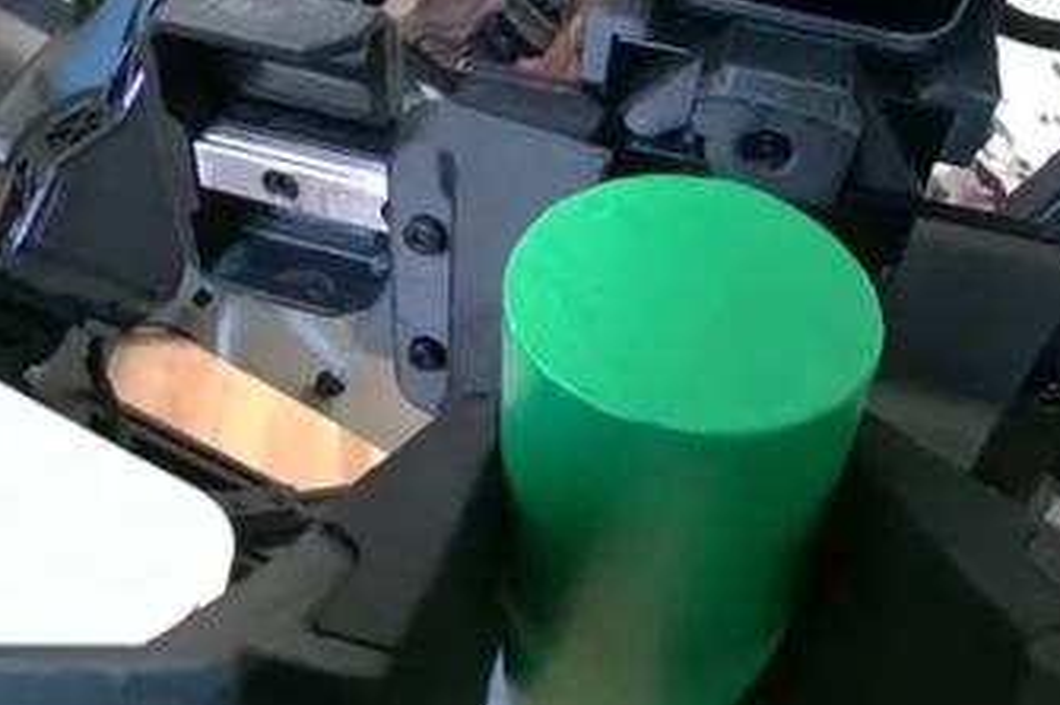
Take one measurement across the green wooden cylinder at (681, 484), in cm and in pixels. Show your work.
True size ≈ 2.7 cm
Edges: (509, 484), (836, 484)
Size in the image = 836 - 509 = 327 px
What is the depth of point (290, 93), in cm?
14.9
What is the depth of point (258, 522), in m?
0.51
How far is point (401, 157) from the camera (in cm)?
14.7
